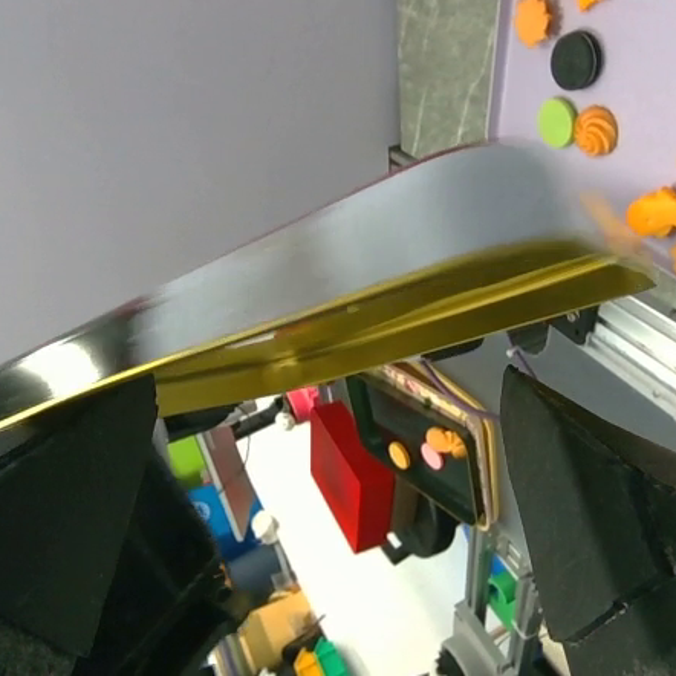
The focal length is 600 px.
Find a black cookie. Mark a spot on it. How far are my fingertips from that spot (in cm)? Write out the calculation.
Where the fingertips would meet: at (325, 380), depth ~ 14.9 cm
Black cookie: at (577, 55), depth ~ 48.3 cm
Ahead = object depth - fingertip depth = 48.3 - 14.9 = 33.4 cm
Right of the fingertips ~ 19.2 cm
Down from the fingertips ~ -22.0 cm
Total distance = sqrt(ahead**2 + right**2 + down**2) = sqrt(33.4**2 + 19.2**2 + (-22.0)**2) = 44.4 cm
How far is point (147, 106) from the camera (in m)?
0.667
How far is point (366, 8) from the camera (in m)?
0.719
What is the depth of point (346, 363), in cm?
26.1
